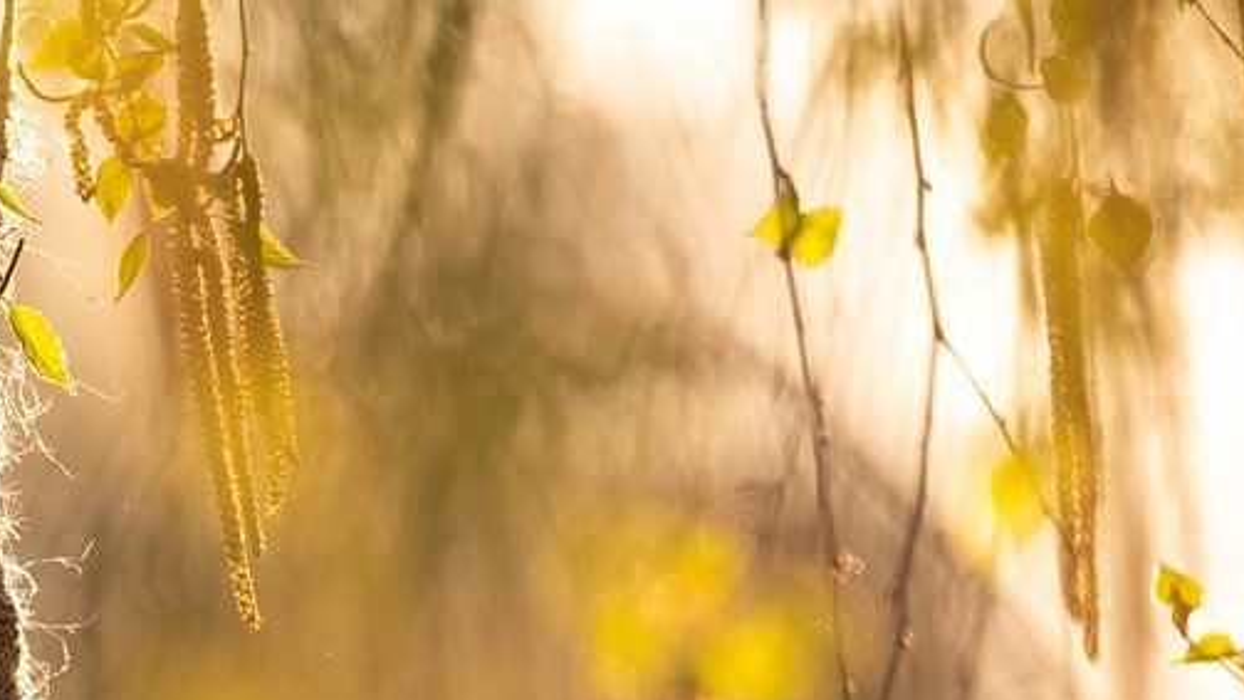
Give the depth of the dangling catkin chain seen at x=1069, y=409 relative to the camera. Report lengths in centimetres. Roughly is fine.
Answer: Close to 71 cm.
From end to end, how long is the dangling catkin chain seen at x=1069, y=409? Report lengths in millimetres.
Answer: Approximately 112 mm.
